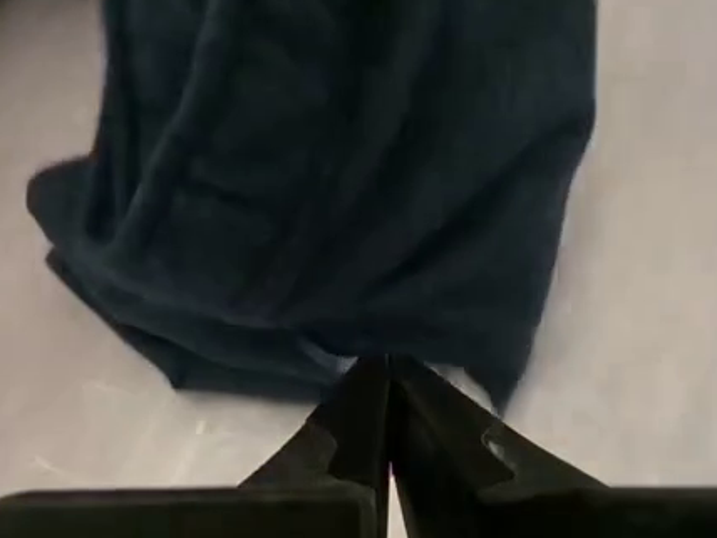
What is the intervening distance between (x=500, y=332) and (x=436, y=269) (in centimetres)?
2.9

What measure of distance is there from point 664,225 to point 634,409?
7.1 cm

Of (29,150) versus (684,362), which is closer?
(684,362)

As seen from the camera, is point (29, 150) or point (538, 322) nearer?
point (538, 322)

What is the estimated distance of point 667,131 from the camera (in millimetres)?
221

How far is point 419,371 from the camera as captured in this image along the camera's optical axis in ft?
0.312

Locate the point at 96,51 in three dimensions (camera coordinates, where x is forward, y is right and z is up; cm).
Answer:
(31.4, -15.4, 12.8)

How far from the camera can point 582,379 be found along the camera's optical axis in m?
0.180

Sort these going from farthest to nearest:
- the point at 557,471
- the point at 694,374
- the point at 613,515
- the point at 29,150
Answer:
the point at 29,150, the point at 694,374, the point at 557,471, the point at 613,515

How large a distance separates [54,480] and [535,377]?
0.574 feet

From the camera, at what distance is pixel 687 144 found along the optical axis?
0.217 meters

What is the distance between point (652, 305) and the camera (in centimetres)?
18.7

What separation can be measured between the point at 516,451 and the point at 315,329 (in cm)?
11.6

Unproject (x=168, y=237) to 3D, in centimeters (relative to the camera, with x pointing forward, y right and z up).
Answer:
(17.4, -6.2, 1.0)

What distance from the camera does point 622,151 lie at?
0.221 metres

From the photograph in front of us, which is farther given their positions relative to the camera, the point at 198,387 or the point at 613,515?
the point at 198,387

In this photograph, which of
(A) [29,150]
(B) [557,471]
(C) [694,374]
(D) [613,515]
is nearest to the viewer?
(D) [613,515]

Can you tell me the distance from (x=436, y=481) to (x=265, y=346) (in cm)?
11.7

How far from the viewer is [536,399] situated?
179 millimetres

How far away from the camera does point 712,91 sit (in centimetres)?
22.7

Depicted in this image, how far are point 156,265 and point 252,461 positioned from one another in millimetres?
74

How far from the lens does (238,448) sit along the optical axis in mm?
185

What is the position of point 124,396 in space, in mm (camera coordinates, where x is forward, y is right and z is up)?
(202, -90, -49)
